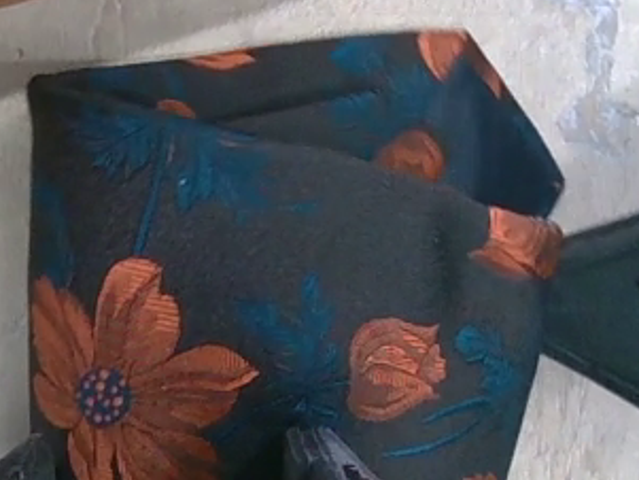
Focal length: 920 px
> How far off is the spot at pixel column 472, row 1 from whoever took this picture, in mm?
about 247mm
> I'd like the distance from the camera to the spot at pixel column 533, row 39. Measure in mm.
about 261mm
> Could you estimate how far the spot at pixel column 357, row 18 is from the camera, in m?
about 0.225m
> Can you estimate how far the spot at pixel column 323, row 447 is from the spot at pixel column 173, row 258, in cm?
about 3.6cm
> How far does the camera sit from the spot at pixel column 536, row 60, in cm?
about 26.2cm
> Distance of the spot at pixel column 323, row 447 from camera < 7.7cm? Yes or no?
no
